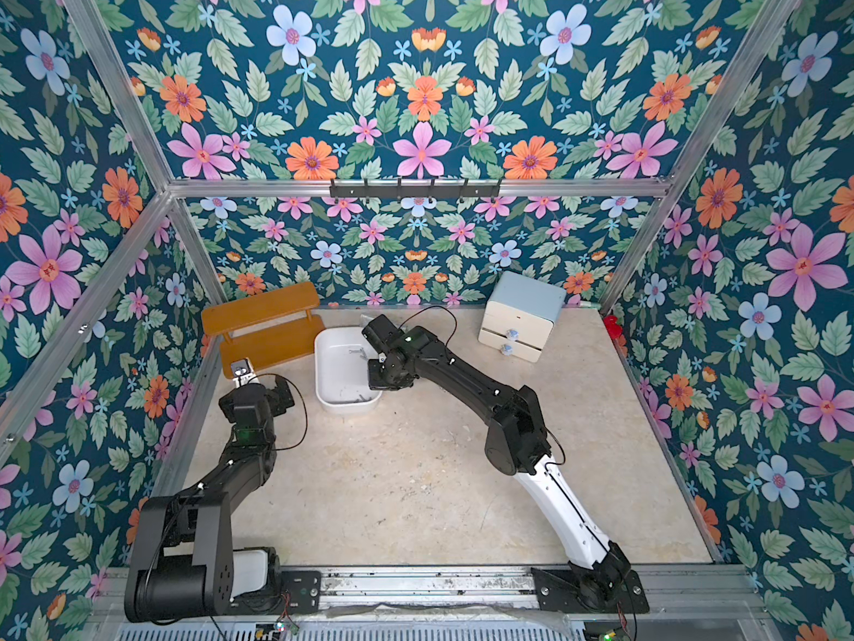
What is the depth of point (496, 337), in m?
1.08
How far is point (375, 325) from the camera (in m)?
0.80
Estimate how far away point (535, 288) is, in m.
1.05
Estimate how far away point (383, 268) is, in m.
1.15
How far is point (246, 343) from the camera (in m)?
1.16
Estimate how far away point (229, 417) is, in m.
0.83
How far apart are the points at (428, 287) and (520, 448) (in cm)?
67.3
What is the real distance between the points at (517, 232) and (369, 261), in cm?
41.1
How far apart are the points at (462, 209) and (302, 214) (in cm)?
41.0
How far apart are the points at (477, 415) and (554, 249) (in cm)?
66.1
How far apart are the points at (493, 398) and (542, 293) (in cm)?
51.5
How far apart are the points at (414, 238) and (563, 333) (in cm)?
51.9
